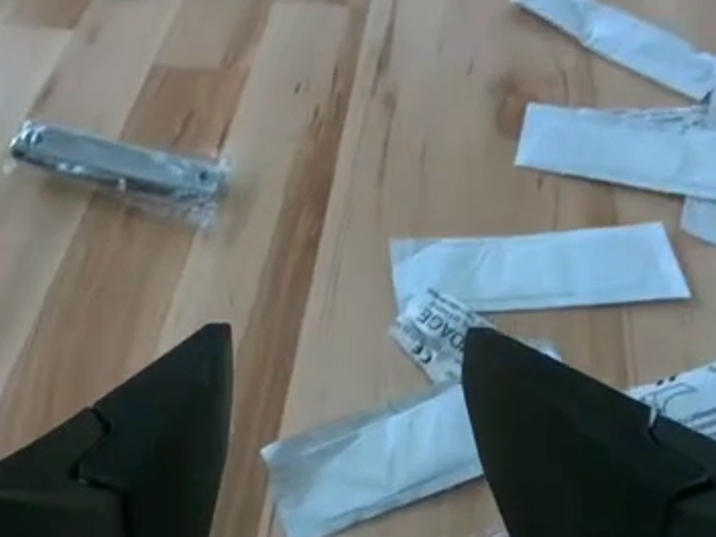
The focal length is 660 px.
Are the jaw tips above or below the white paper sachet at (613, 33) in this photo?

Below

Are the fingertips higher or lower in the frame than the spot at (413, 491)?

Higher

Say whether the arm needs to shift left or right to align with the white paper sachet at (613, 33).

Right

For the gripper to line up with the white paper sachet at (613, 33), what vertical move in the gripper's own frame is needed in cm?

Up 4.8 cm

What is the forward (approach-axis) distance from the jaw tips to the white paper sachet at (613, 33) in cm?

19.1 cm

